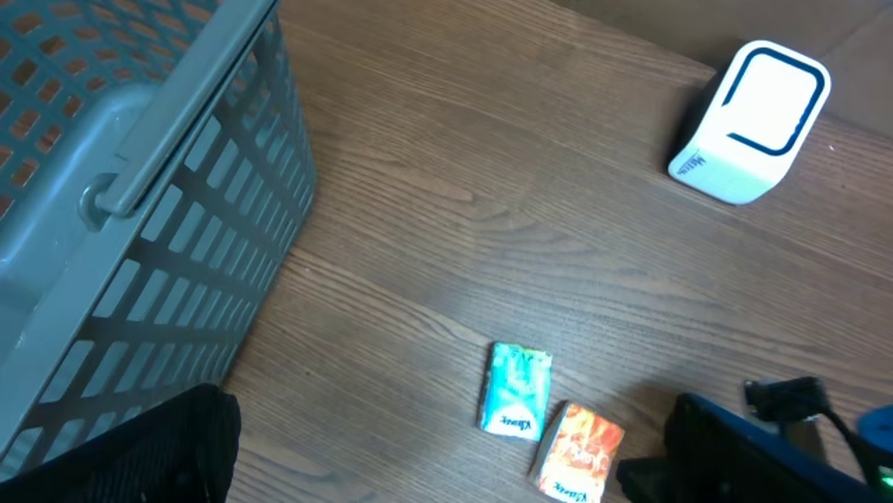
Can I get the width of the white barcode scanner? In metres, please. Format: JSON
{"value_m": 0.091}
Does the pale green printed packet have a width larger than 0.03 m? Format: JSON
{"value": true}
